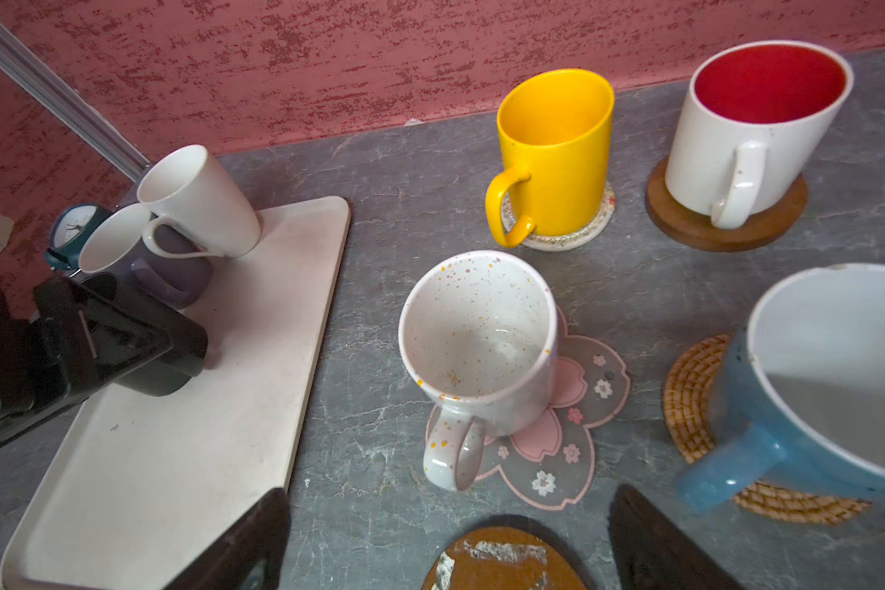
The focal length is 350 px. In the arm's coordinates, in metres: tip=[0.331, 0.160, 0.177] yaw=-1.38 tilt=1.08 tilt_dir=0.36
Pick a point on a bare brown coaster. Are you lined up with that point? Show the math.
Bare brown coaster: at (504, 585)
Going straight down, the gripper lands at: (518, 535)
Offset right in the picture ≈ -0.011 m
Offset up in the picture ≈ -0.023 m
Picture right, in the arm's axes = (cos(yaw), sin(yaw)) = (cos(-1.38), sin(-1.38)) = (0.190, -0.982)
Picture up, in the arm's axes = (-sin(yaw), cos(yaw)) = (0.982, 0.190)
Move = offset right × picture right + offset up × picture up = -0.011 × (0.190, -0.982) + (-0.023) × (0.982, 0.190) = (-0.025, 0.006) m
Goal = tip + move = (0.331, 0.160) + (-0.025, 0.006) = (0.306, 0.166) m
Distance to move = √((-0.025)² + 0.006²) = 0.026 m
Lined up (within 0.02 m)? 0.026 ≥ 0.02, so no
